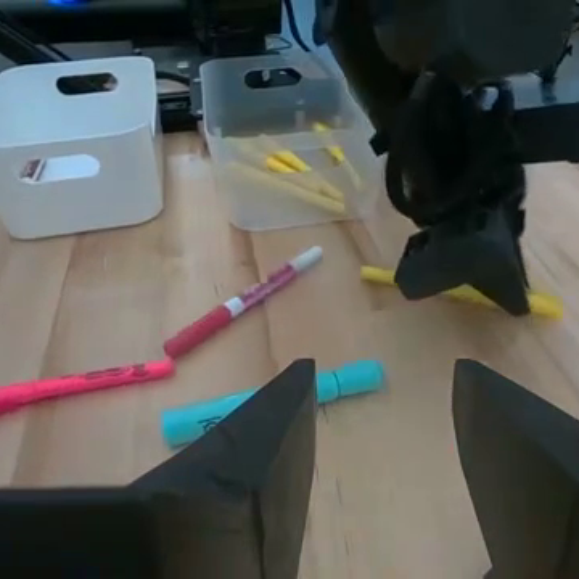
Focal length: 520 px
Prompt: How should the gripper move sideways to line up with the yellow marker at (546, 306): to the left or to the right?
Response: right

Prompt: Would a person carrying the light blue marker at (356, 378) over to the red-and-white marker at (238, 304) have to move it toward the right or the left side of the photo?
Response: left

